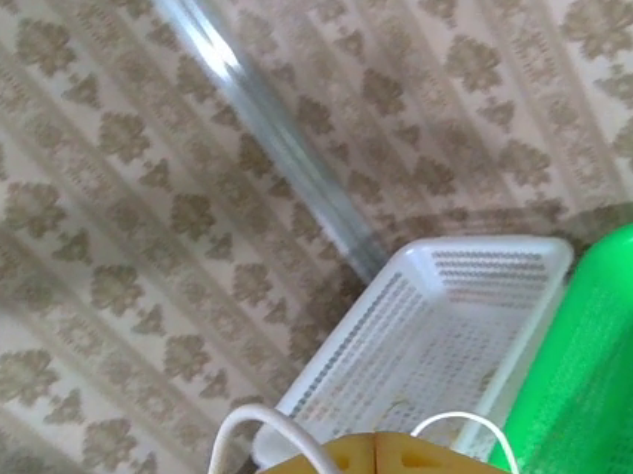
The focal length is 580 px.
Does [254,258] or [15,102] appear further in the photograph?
[254,258]

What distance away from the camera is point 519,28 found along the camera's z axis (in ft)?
1.780

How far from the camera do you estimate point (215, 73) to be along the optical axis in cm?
83.8

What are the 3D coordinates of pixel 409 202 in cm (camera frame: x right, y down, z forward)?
(13.7, -5.1, 84.1)

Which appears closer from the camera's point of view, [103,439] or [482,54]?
[482,54]

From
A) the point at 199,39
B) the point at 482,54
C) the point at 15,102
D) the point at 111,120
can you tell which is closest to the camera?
the point at 482,54

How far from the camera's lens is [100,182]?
0.752m

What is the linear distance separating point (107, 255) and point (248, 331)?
0.753 feet

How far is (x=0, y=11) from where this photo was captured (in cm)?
69.4

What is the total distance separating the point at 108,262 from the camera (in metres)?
0.754

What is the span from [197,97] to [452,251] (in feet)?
1.361

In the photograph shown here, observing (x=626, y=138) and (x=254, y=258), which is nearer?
(x=626, y=138)

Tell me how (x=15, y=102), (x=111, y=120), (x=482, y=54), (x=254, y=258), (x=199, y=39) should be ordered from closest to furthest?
(x=482, y=54), (x=15, y=102), (x=111, y=120), (x=199, y=39), (x=254, y=258)

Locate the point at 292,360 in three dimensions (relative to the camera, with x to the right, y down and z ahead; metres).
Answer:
(-0.036, 0.193, 0.909)

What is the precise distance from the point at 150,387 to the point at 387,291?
0.337 m

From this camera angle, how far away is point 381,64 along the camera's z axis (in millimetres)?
685

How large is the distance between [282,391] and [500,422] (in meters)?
0.463

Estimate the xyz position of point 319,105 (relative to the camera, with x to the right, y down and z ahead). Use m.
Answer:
(0.005, -0.183, 0.814)

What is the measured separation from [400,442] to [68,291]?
715 mm

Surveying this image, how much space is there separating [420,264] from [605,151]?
28.0 cm

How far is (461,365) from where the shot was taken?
69.0 cm

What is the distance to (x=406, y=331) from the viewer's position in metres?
0.766

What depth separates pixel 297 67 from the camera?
78.3cm
